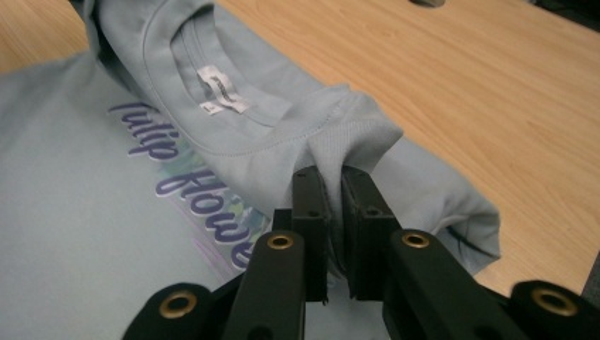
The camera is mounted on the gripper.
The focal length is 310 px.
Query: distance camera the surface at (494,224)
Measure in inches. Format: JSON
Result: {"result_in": 6.8}
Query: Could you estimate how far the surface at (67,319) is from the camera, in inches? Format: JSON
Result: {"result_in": 6.4}
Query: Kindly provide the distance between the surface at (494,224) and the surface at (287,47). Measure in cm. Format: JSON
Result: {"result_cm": 23.0}
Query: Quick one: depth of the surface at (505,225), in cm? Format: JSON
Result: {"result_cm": 21.0}
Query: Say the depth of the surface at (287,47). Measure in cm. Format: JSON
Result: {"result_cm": 29.9}
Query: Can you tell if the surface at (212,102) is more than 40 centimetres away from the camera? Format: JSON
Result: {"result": false}
